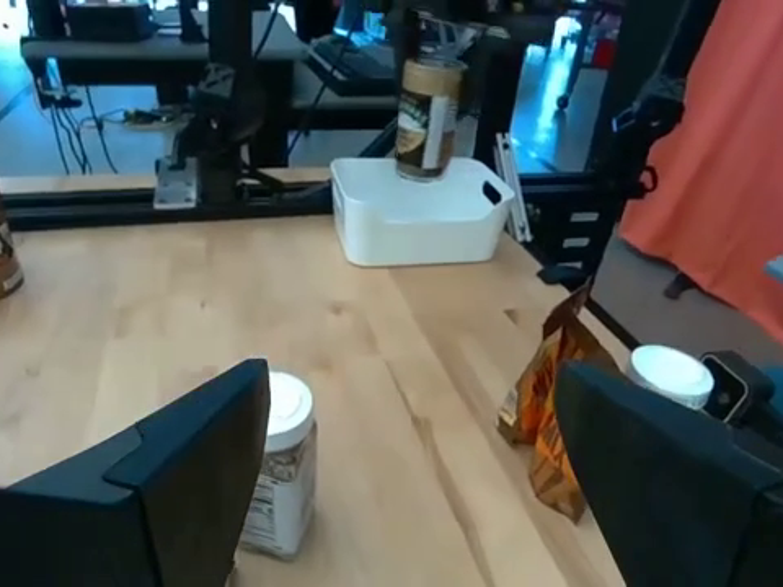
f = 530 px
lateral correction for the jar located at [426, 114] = right
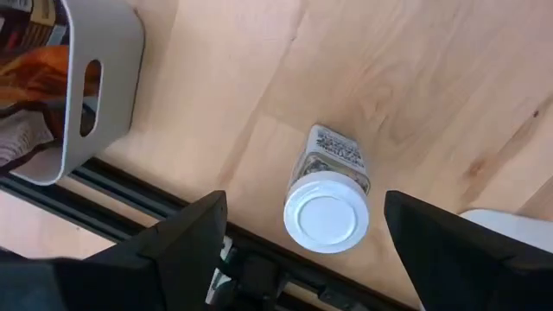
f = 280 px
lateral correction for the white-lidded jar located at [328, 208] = right
